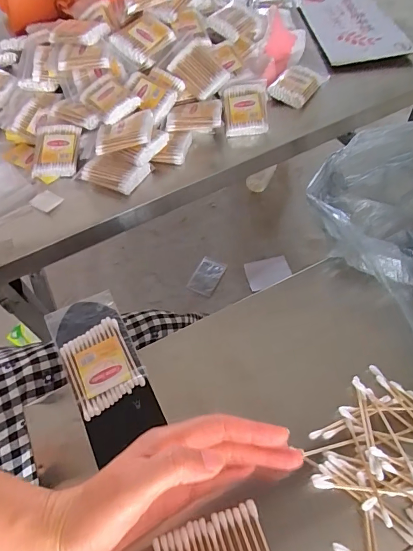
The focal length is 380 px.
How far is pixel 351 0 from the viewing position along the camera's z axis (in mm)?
712

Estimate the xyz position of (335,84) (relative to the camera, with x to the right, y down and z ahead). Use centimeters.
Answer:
(19.6, -28.9, 57.7)

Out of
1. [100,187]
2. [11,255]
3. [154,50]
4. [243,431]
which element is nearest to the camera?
[243,431]

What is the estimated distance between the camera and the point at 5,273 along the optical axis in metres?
0.445

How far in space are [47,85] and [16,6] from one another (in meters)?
0.282

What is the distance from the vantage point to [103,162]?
0.490 m

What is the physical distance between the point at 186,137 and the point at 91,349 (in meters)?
0.312

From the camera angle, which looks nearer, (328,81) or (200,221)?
(328,81)

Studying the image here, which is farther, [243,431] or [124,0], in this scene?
[124,0]

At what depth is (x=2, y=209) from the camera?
472 mm

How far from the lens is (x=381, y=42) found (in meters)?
0.622

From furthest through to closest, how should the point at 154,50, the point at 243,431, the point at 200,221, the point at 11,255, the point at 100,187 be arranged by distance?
1. the point at 200,221
2. the point at 154,50
3. the point at 100,187
4. the point at 11,255
5. the point at 243,431

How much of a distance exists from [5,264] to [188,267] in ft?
1.948

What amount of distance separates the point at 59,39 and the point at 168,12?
0.522 feet

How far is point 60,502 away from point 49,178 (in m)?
0.403

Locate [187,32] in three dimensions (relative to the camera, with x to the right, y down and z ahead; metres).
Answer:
(-0.027, -0.350, 0.549)

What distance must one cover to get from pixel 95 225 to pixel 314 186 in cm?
25.6

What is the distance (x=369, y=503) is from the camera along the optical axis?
0.256 metres

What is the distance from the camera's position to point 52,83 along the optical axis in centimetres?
55.1

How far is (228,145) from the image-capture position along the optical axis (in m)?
0.527

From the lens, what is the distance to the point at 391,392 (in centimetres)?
30.2

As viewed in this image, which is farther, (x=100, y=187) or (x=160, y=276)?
(x=160, y=276)

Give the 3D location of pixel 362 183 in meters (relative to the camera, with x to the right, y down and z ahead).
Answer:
(0.175, -0.103, 0.429)
